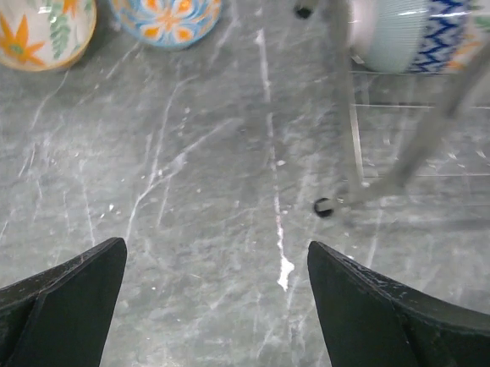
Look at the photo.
The gripper needs to line up with the leafy bowl at x=169, y=24; what side-to-side move does that take? A rough figure will do. Say it as you would aloud.
Left: six centimetres
Along the gripper's pointing direction, would the yellow-rimmed sun-pattern bowl at x=31, y=35 lie beyond a 20 centimetres advance? (yes/no)
Yes
How far is the dish rack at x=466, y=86 from the end of the gripper fingers? A rough figure will do. Say it as you would aloud.
Seventeen centimetres
